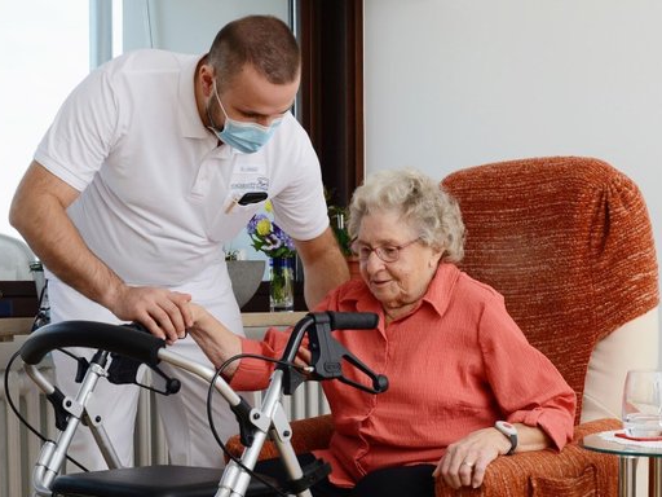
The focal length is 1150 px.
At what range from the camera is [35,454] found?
118 inches

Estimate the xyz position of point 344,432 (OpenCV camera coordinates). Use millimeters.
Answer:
(26, 358, 2230)

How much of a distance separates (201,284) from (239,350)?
454 millimetres

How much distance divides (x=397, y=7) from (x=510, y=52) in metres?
0.48

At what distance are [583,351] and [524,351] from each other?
0.98ft

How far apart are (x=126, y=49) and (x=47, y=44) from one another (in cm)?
26

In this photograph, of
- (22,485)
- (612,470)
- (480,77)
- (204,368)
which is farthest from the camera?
(480,77)

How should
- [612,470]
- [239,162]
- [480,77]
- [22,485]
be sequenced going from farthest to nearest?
[480,77]
[22,485]
[239,162]
[612,470]

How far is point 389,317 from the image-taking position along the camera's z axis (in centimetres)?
227

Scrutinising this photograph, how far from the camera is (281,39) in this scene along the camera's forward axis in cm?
223

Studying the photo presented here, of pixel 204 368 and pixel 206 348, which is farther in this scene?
pixel 206 348

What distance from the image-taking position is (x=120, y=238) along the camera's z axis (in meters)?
2.45

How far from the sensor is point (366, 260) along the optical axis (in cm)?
222

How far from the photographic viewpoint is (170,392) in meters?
1.81

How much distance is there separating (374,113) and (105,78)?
162 centimetres

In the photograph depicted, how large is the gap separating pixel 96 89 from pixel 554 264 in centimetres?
100

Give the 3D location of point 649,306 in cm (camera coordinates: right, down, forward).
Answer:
(65, 12, 232)

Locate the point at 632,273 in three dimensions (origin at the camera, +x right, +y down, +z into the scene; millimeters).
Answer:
(610, 51, 2312)

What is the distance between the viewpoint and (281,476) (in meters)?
2.06

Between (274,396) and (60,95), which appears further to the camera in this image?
(60,95)

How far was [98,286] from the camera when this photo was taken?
214 cm

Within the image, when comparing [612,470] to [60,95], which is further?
[60,95]

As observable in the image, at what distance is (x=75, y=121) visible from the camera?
7.44ft
